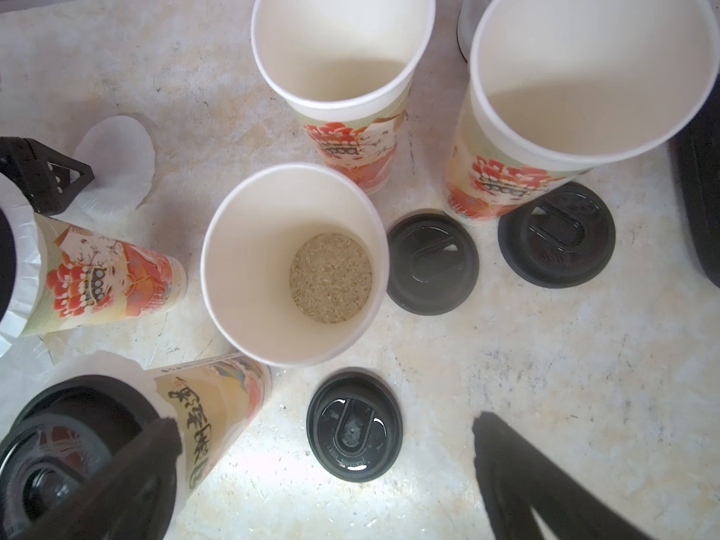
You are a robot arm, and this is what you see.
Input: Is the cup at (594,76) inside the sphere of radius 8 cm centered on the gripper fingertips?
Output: No.
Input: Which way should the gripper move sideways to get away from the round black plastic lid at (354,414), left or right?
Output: left
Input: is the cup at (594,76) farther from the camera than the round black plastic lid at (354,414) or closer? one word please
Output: closer
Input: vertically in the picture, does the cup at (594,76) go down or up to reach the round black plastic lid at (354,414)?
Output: down
